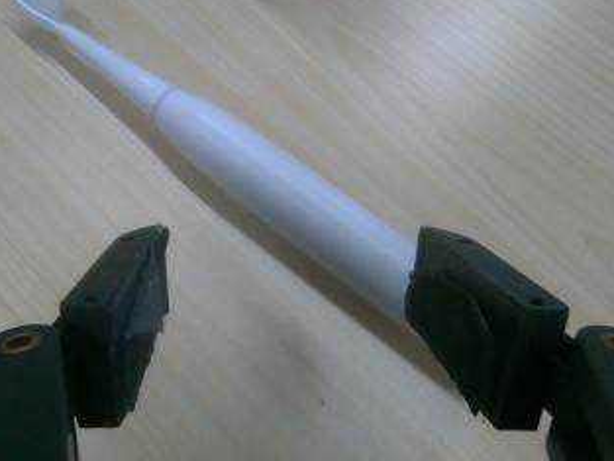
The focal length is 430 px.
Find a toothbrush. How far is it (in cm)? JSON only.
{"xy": [277, 191], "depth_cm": 14.8}
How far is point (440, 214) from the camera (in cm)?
17.5
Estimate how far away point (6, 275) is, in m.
0.141
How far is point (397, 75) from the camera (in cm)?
20.0
